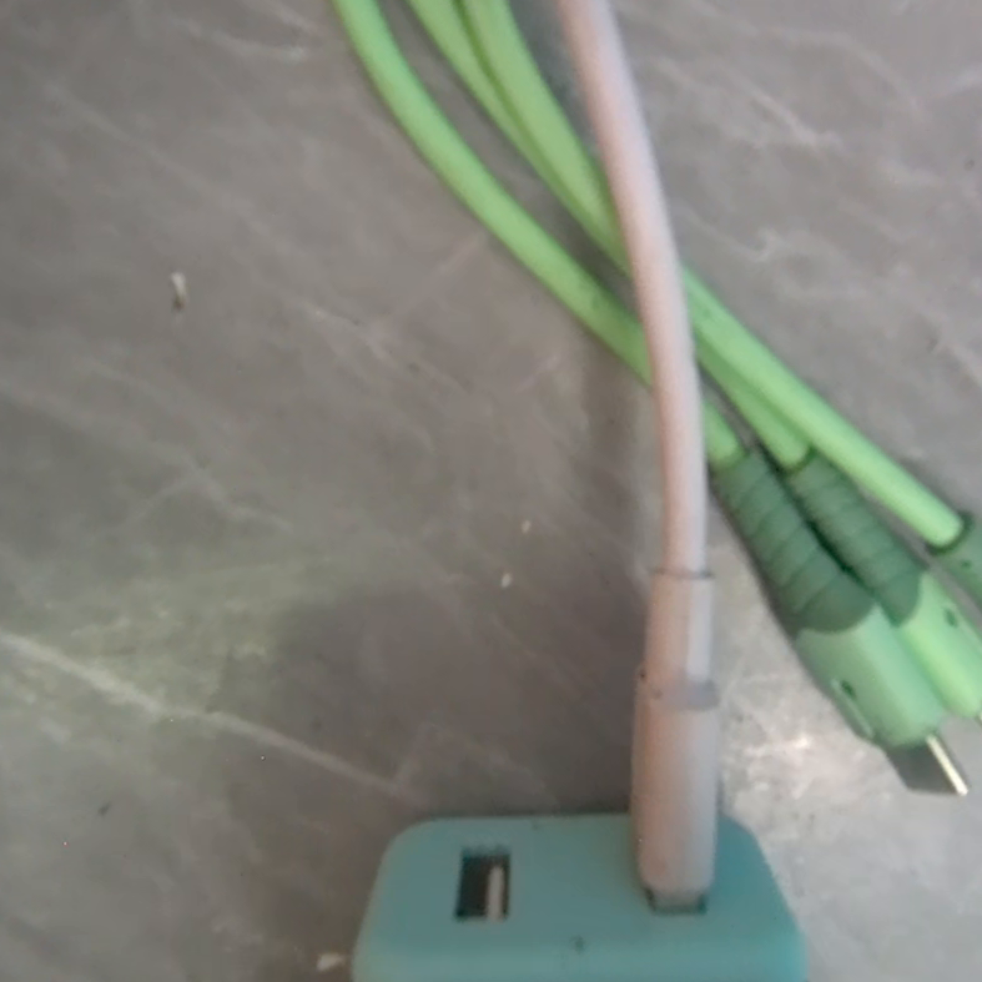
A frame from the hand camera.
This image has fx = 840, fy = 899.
Input: Which border of the image, left or right, is nearer to the green plug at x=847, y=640?
Output: right
Input: Which side edge of the image, right or left, would the green plug reach if pushed sideways along the longest route out?
Output: left
